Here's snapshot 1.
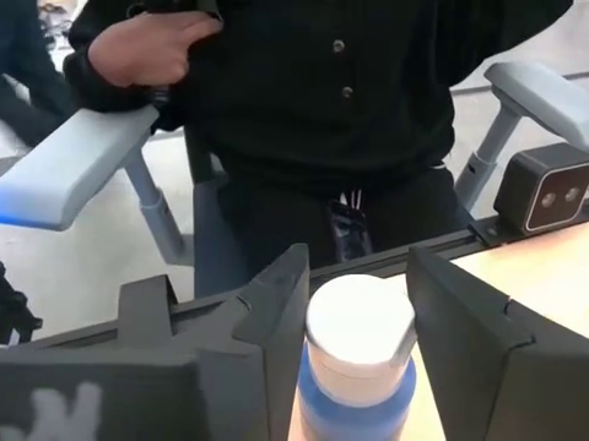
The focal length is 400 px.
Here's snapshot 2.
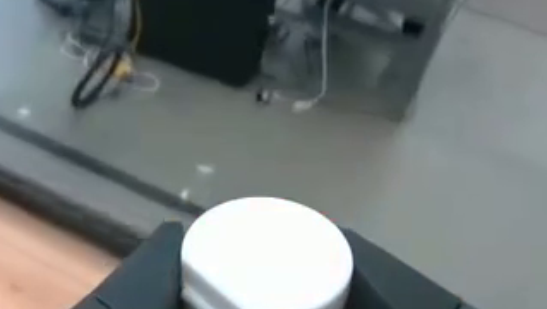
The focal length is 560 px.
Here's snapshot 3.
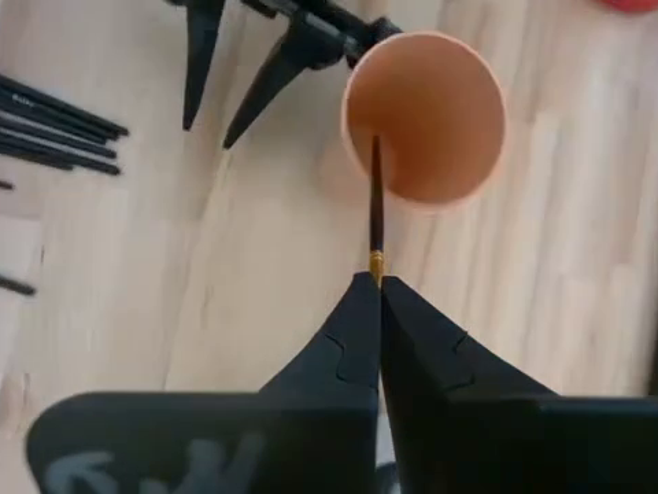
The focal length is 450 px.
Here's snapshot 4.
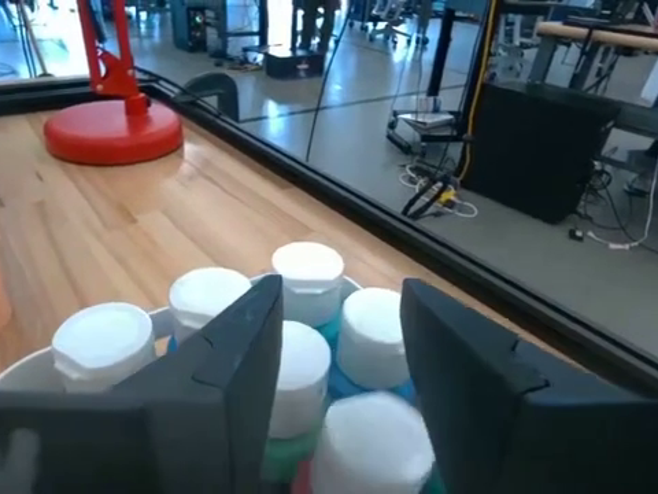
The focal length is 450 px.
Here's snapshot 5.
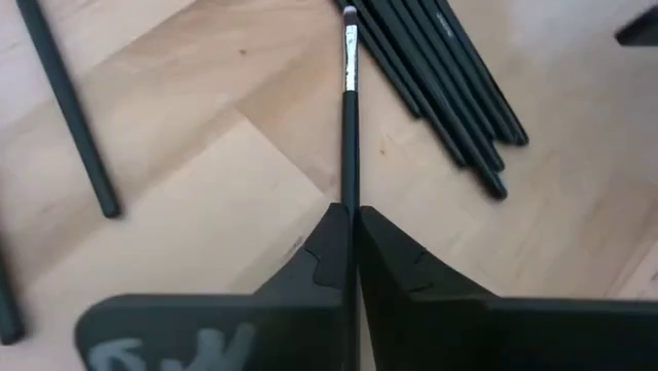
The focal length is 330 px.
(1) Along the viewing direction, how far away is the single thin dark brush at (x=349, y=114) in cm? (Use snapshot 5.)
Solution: From where the picture was taken, the single thin dark brush at (x=349, y=114) is about 11.3 cm away.
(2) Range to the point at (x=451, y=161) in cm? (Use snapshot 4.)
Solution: Along the camera's viewing axis, the point at (x=451, y=161) is 262.5 cm out.
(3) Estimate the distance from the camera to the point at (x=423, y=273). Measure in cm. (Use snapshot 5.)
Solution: Seen from the camera, the point at (x=423, y=273) lies at a depth of 6.5 cm.
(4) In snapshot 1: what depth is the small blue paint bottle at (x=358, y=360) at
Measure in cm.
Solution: The distance from the camera to the small blue paint bottle at (x=358, y=360) is 8.7 cm.
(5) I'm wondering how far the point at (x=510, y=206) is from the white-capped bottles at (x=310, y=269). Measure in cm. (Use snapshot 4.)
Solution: A string stretched from the white-capped bottles at (x=310, y=269) to the point at (x=510, y=206) would measure 236.4 cm.
